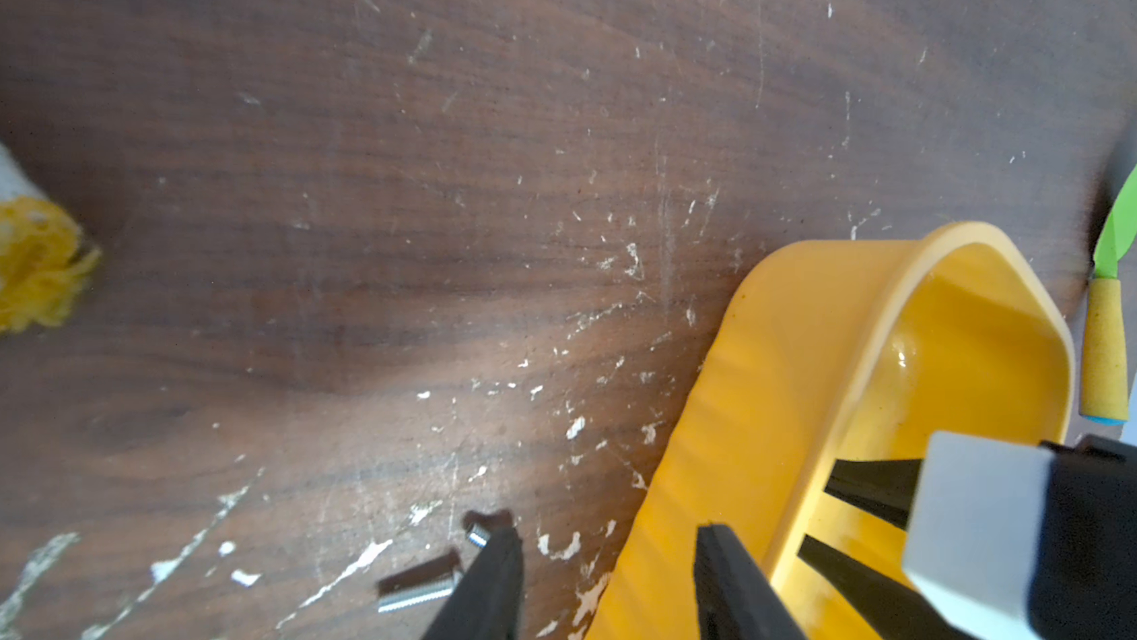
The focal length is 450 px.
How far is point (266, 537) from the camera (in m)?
0.115
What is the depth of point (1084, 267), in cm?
34.9
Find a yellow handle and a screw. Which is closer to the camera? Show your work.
Yellow handle: at (1104, 369), depth ≈ 33.9 cm
Screw: at (404, 593), depth ≈ 13.3 cm
Compare the depths: 13.3 < 33.9
Answer: screw
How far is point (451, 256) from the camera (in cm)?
12.4
